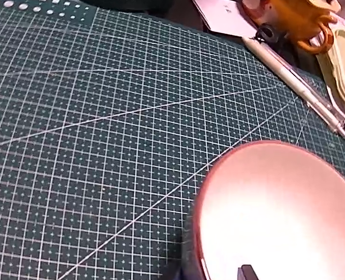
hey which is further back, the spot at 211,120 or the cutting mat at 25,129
The spot at 211,120 is further.
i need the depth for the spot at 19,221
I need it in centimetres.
It's 16.9 centimetres away.
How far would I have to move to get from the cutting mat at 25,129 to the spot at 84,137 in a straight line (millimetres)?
~38 millimetres
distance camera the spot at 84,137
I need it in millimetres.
I'd estimate 214 millimetres.
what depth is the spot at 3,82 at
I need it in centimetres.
It's roughly 21.5 centimetres from the lens.
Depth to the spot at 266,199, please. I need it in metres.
0.159 metres, roughly.
